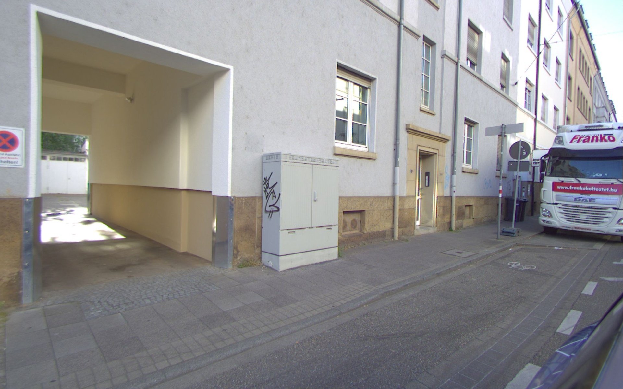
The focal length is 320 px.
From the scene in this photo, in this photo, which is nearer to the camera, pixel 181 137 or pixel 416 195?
pixel 181 137

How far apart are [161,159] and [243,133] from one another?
2703 millimetres

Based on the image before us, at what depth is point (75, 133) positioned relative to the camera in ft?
40.8

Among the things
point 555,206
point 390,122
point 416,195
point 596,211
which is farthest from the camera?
point 555,206

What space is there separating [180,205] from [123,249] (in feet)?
4.44

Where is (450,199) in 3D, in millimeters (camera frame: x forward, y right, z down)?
(10646, 4729, 291)

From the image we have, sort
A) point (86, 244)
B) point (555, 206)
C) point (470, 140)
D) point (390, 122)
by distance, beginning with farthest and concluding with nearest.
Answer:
point (470, 140) > point (555, 206) > point (390, 122) > point (86, 244)

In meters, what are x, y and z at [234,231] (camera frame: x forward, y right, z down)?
(5.15, -1.17, 0.63)

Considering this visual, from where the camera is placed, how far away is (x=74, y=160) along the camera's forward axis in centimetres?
2442

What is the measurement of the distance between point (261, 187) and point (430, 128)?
19.8 ft

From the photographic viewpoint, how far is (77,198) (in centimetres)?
1977

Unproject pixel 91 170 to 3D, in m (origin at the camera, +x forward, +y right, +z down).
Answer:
(12.49, -8.39, -0.76)

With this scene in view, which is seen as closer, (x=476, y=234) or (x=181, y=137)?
(x=181, y=137)

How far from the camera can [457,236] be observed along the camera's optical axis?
30.0 feet

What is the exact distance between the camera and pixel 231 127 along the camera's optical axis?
511cm

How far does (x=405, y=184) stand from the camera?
871cm

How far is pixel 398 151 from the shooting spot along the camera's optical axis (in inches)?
325

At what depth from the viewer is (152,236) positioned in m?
7.57

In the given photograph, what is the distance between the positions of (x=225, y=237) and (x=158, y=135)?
10.8ft

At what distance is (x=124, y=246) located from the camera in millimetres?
6493

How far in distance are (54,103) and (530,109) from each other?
21546mm

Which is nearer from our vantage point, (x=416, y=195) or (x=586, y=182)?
(x=416, y=195)

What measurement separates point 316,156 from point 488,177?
1049 cm
